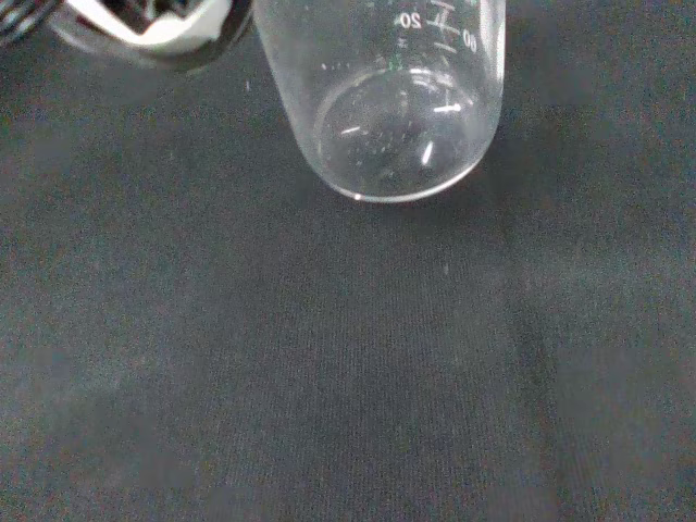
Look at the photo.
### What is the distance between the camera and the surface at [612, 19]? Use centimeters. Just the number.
20.8

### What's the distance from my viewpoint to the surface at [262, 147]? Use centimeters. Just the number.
18.0

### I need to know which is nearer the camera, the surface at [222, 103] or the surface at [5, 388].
surface at [5, 388]

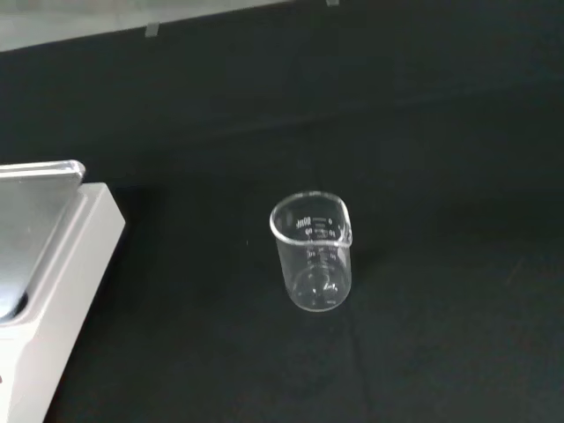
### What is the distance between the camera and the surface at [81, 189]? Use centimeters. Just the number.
42.7

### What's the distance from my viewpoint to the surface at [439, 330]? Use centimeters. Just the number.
36.8

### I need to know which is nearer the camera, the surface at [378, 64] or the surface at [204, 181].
surface at [204, 181]

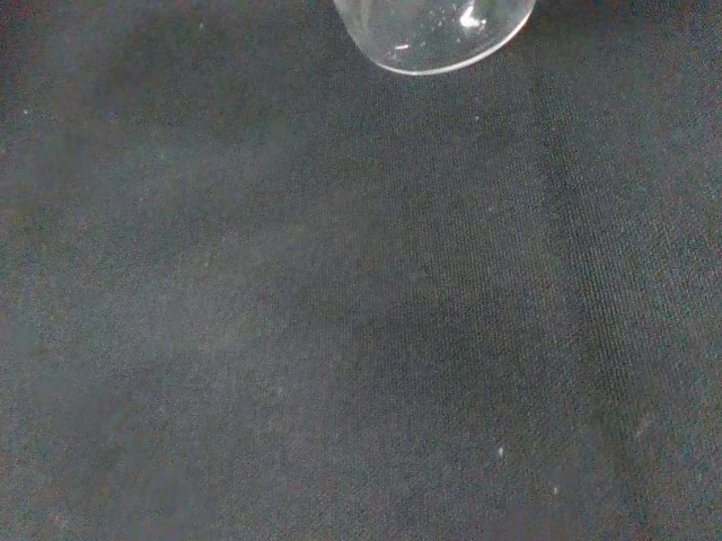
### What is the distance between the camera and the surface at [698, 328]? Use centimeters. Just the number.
11.8

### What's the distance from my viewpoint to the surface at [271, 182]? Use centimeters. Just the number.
16.4

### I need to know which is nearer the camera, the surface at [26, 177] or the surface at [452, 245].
surface at [452, 245]

